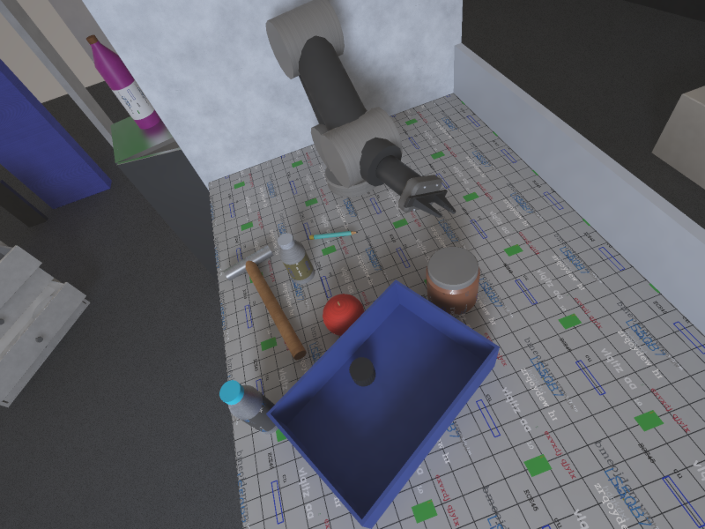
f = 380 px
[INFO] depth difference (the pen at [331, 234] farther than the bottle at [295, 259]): 11.7cm
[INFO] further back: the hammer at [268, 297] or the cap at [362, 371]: the hammer
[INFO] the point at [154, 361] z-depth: 183.2cm
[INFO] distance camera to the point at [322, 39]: 71.9cm
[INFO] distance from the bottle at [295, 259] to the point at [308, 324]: 12.8cm
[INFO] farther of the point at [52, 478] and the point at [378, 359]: the point at [52, 478]
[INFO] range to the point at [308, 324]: 72.8cm
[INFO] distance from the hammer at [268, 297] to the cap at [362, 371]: 25.4cm
